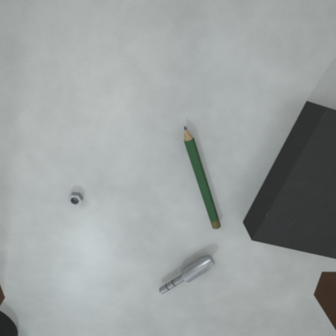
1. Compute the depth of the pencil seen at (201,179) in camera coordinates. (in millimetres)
190 mm
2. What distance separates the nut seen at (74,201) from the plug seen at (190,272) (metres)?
0.12 m
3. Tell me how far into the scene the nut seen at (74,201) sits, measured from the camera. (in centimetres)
20 cm
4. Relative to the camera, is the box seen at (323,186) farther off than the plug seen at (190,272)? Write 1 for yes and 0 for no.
0
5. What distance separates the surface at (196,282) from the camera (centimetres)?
25 cm
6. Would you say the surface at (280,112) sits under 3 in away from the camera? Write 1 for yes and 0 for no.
0
